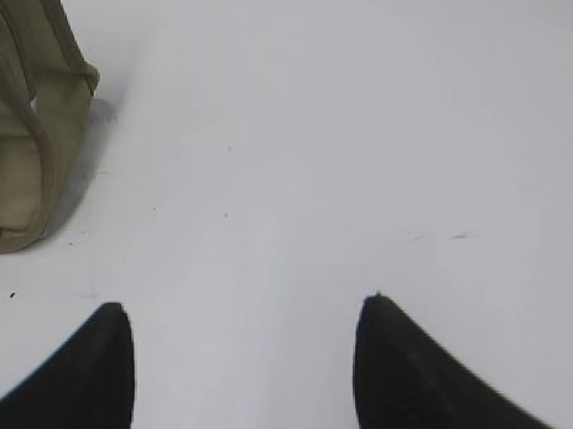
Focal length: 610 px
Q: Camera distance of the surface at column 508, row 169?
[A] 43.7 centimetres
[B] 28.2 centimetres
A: A
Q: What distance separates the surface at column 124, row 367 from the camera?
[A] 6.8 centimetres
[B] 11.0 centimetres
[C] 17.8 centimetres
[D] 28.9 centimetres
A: B
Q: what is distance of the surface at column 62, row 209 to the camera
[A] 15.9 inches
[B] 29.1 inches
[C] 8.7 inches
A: A
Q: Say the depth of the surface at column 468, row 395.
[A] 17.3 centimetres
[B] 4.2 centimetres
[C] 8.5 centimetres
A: C
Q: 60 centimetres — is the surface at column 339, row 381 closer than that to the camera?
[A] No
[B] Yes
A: B
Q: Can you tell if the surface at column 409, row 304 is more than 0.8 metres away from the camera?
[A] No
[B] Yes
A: A
